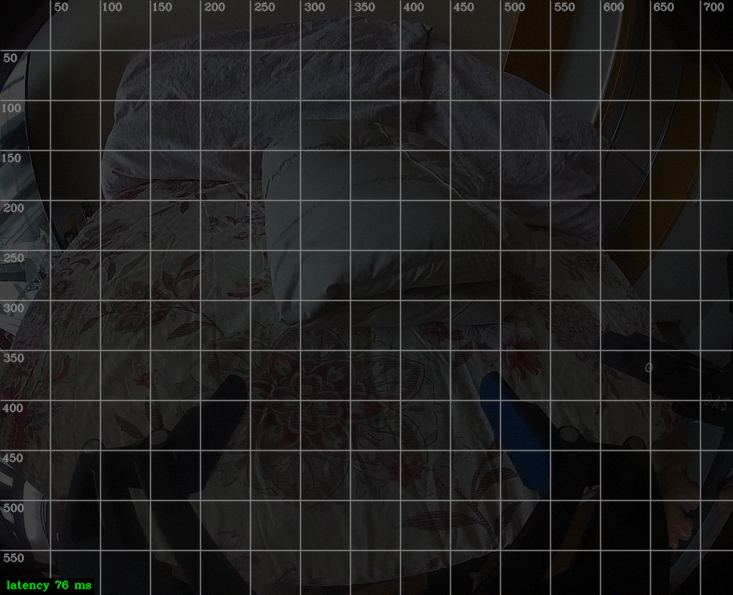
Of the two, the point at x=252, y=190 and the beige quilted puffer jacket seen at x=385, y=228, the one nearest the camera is the beige quilted puffer jacket seen at x=385, y=228.
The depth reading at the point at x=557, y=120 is forty-two centimetres.
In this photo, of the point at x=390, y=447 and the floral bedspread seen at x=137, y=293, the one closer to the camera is the point at x=390, y=447.
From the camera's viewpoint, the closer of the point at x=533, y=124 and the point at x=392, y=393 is the point at x=392, y=393.
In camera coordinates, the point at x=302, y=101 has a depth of thirty-seven centimetres.
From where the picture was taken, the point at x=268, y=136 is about thirty-seven centimetres away.
